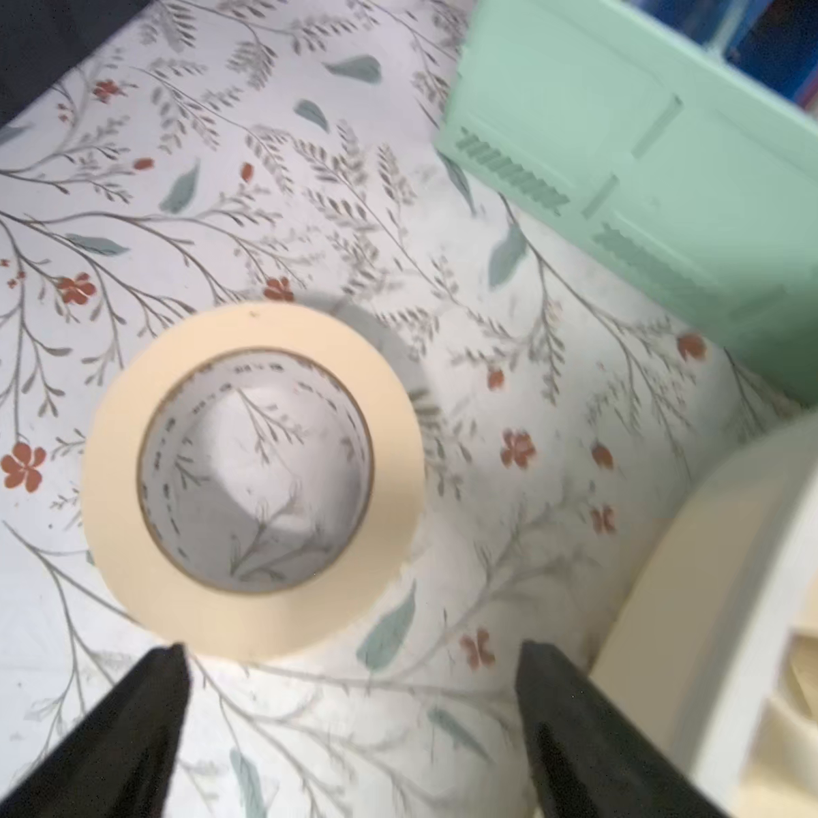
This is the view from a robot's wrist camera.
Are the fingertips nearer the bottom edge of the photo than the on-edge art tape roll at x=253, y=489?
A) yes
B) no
A
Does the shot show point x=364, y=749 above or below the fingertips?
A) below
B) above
A
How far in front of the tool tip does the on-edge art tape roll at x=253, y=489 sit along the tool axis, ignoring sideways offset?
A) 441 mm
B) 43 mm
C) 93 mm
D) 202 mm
C
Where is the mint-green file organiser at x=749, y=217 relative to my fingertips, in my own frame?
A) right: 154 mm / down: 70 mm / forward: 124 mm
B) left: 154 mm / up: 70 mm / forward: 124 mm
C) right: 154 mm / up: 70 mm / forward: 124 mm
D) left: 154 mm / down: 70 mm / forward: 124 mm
C
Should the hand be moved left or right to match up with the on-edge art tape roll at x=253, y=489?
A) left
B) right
A
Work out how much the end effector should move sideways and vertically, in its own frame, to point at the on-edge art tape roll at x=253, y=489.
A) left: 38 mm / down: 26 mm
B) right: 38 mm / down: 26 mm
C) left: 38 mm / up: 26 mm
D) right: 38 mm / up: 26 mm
A
